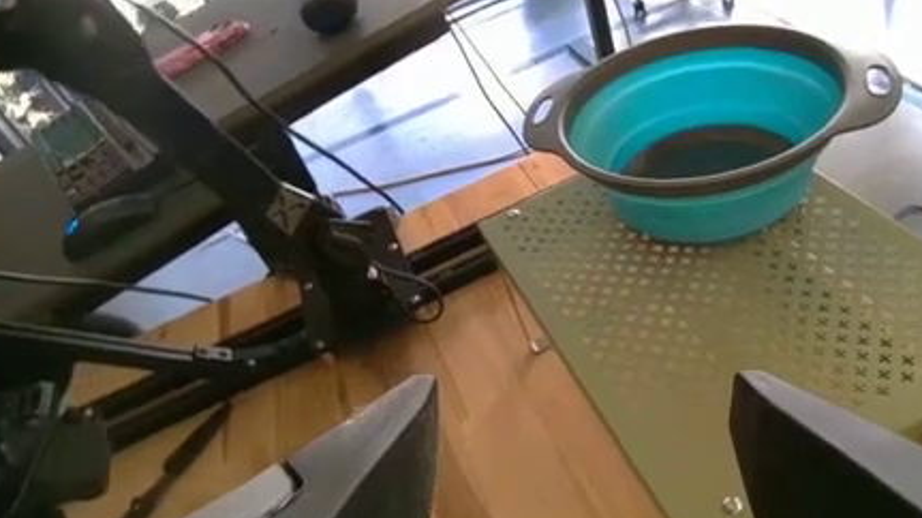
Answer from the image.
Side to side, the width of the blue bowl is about 19.8cm.
